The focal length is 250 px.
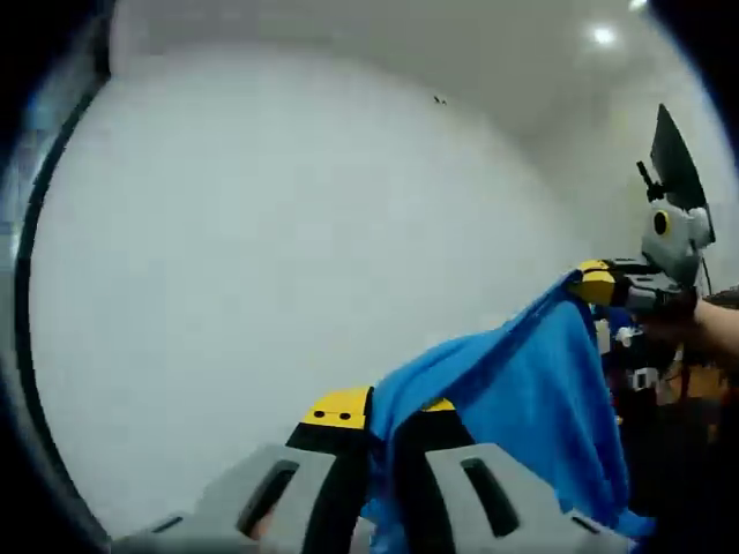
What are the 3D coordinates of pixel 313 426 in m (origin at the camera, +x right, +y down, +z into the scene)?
(-0.022, 0.053, 0.073)

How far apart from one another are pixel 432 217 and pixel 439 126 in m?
0.599

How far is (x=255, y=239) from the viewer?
430 mm

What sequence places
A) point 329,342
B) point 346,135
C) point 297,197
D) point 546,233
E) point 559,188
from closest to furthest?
point 329,342, point 297,197, point 346,135, point 546,233, point 559,188

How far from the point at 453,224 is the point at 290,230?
49.7 cm

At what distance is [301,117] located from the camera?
58.3cm

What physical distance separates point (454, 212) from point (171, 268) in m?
0.785

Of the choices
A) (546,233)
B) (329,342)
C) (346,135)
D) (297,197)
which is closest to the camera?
(329,342)

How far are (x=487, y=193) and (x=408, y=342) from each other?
77.9 cm

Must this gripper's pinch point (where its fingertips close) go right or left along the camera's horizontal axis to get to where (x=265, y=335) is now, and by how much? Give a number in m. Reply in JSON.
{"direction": "left", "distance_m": 0.187}

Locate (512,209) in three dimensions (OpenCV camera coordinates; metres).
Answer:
(0.663, -0.329, 1.008)

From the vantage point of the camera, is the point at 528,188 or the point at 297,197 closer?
the point at 297,197

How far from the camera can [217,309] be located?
0.359 metres

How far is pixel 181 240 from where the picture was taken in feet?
1.160

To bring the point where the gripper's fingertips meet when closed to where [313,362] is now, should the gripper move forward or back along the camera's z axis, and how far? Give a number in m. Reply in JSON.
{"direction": "forward", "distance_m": 0.286}

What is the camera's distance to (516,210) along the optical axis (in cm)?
103.9

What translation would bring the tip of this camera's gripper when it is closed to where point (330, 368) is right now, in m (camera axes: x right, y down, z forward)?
(-0.077, 0.115, 0.297)

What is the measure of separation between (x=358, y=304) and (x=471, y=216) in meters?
0.557

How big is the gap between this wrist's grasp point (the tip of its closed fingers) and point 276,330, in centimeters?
32.7

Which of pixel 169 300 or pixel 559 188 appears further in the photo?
pixel 559 188

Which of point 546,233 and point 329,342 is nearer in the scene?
point 329,342

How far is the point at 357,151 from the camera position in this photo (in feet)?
2.088

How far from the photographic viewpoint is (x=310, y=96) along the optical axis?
632mm

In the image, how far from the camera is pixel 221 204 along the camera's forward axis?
16.16 inches

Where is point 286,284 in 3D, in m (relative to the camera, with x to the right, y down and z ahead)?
(-0.162, 0.012, 0.435)

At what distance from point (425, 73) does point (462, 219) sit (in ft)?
3.593

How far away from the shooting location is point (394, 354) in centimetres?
48.9
